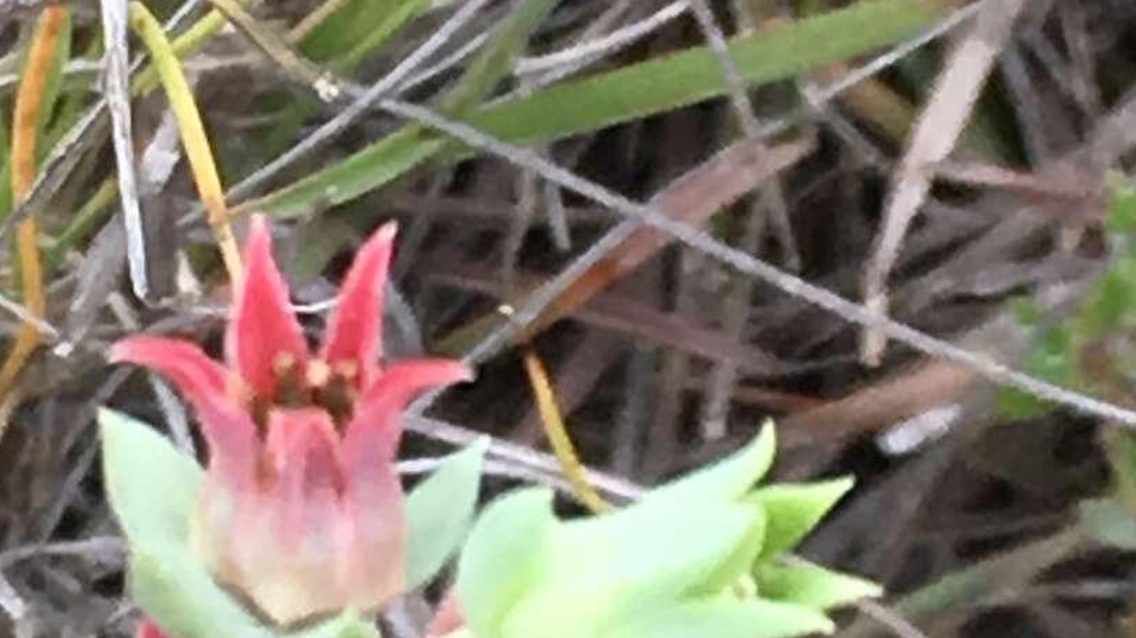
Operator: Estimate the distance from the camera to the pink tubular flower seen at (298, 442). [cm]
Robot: 11.3
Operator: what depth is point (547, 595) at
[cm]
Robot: 11.5
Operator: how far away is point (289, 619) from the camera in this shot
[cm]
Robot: 11.5
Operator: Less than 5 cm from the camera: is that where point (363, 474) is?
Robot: Nope
